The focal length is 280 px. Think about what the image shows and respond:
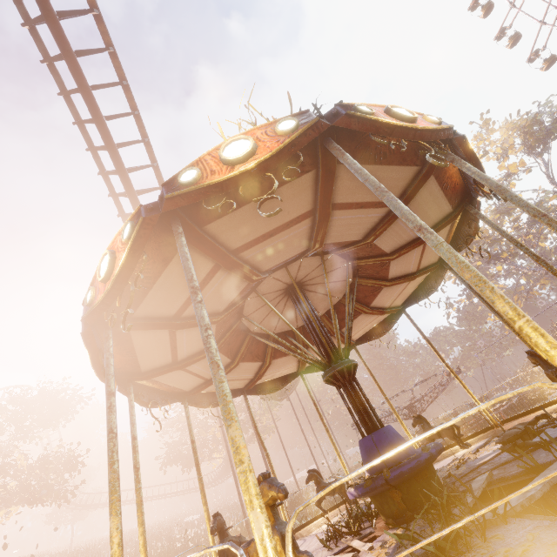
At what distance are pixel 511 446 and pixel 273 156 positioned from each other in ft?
14.4

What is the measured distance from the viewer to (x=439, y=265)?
715cm

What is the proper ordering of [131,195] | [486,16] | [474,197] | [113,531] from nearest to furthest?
1. [113,531]
2. [474,197]
3. [131,195]
4. [486,16]

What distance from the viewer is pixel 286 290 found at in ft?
21.0

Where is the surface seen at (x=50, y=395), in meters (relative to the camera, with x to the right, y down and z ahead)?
(-20.70, 10.65, 25.33)

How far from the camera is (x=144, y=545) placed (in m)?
3.81

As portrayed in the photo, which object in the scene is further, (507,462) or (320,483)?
(320,483)

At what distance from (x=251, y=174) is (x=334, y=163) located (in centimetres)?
112

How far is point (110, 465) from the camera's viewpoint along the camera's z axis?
282cm

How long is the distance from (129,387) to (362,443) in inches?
164

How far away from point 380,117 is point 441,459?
752 cm

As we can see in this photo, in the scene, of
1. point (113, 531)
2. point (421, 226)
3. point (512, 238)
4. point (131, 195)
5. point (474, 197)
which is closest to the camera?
point (421, 226)

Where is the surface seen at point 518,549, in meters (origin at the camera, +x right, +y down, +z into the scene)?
(1.50, 1.70, 1.75)

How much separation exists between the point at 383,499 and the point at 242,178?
4.58 m

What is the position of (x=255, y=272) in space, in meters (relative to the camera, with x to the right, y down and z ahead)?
(-0.35, -0.09, 4.20)

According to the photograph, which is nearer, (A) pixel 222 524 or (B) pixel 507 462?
(B) pixel 507 462

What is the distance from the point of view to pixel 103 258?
11.0 feet

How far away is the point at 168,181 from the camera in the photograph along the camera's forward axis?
2.95 metres

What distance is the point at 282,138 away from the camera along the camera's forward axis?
2.82 m

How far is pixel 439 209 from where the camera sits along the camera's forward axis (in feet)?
16.4

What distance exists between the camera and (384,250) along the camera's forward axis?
5348 millimetres

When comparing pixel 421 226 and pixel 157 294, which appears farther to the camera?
pixel 157 294

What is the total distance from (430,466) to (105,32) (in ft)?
46.4
